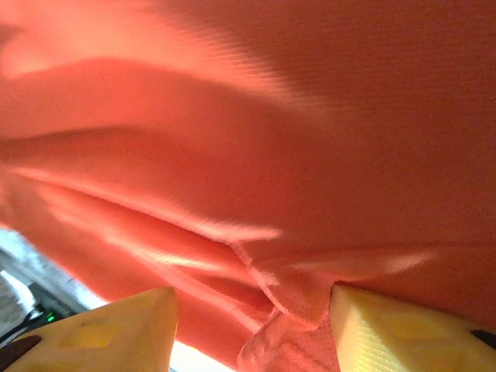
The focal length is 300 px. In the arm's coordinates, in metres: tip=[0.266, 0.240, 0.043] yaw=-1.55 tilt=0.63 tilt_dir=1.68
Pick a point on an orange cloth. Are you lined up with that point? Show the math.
Orange cloth: pixel (246, 154)
Where the gripper would land if it went straight down: (267, 285)
Error right in the image ≈ -0.013 m
Error up in the image ≈ 0.040 m
Image right, in the arm's axes = (cos(yaw), sin(yaw)) = (cos(-1.55), sin(-1.55)) = (0.021, -1.000)
Image up, in the arm's axes = (-sin(yaw), cos(yaw)) = (1.000, 0.021)
Move = error right × image right + error up × image up = -0.013 × (0.021, -1.000) + 0.040 × (1.000, 0.021) = (0.040, 0.014) m
New position = tip + move = (0.266, 0.240) + (0.040, 0.014) = (0.306, 0.254) m
Length of the move = √(0.040² + 0.014²) = 0.042 m
Lined up (within 0.02 m)? 0.042 ≥ 0.02, so no
